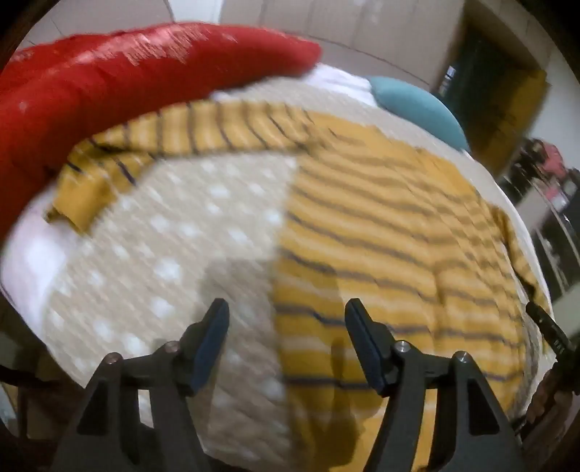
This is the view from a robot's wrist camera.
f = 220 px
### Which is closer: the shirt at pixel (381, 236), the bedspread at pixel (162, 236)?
The bedspread is the nearer one.

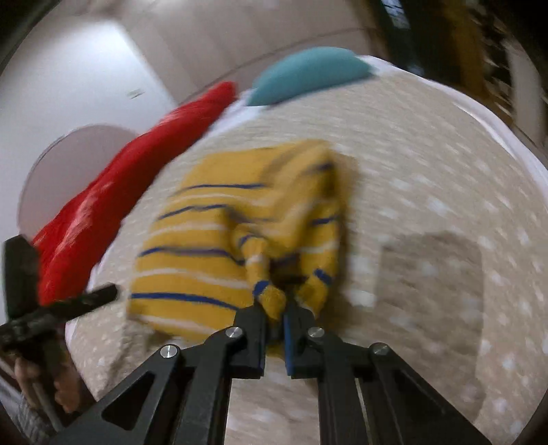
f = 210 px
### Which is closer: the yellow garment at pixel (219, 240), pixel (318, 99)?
The yellow garment at pixel (219, 240) is the nearer one.

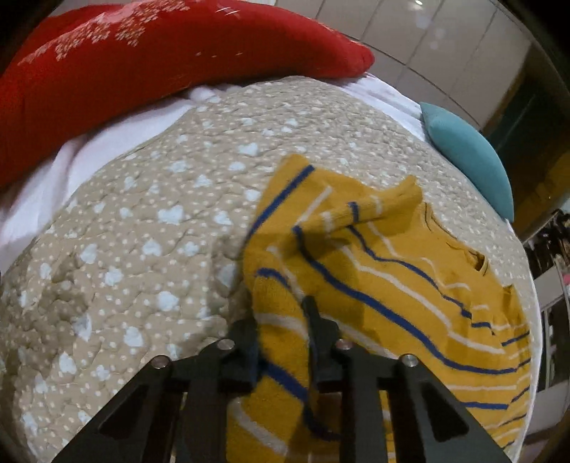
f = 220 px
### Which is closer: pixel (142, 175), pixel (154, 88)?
Pixel (142, 175) is the nearer one.

